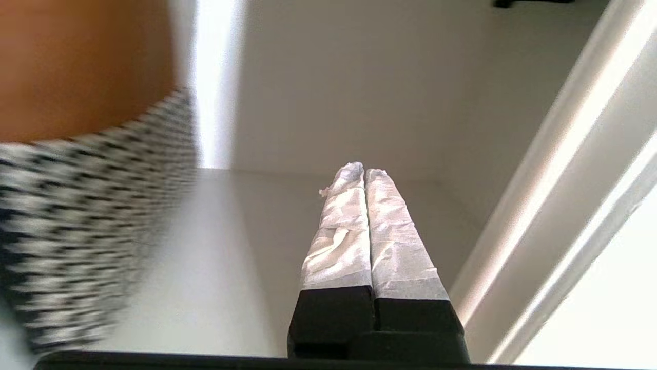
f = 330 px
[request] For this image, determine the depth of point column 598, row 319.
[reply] ~0.528 meters.
